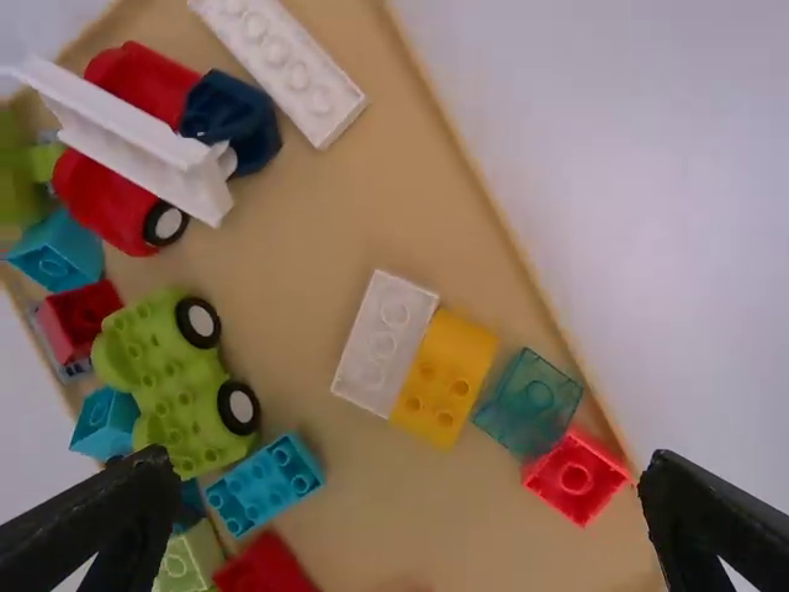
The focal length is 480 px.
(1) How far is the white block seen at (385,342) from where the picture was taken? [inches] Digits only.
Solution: 8.9
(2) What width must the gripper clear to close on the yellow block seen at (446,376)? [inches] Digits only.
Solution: 1.3
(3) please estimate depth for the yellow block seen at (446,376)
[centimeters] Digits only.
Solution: 21.0
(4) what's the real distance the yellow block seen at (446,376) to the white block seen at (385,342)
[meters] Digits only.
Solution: 0.034
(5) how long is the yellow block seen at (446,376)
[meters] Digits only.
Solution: 0.057
